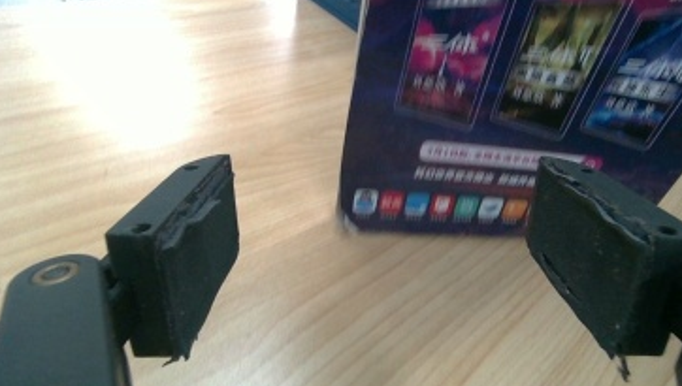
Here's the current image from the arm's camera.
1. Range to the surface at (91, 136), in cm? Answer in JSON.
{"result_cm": 26.3}
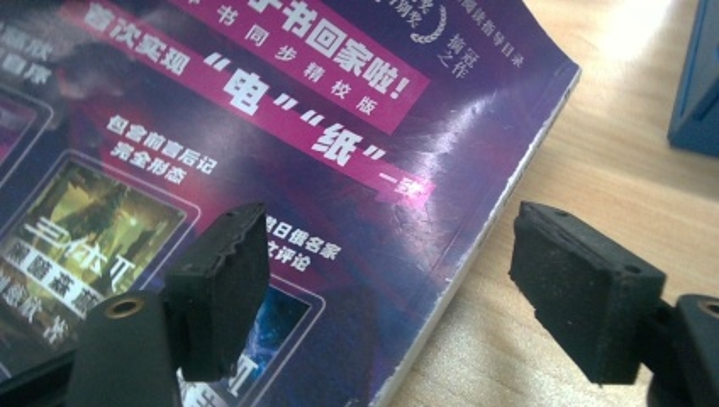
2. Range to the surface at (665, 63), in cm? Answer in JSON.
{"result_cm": 18.1}
